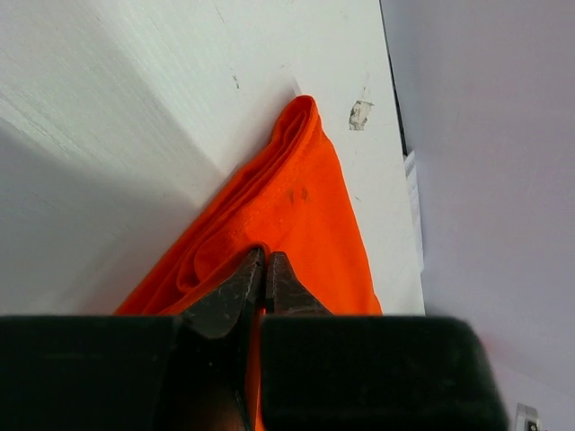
If I'm looking through this camera, how far away is the orange cloth located at (297, 206)? Answer in mm. A rough figure will do.
204 mm.

How far apart sideways are the gripper tips and the orange cloth located at (297, 206), and in what direction? Answer in mm. A rough figure will do.
Right by 15 mm.

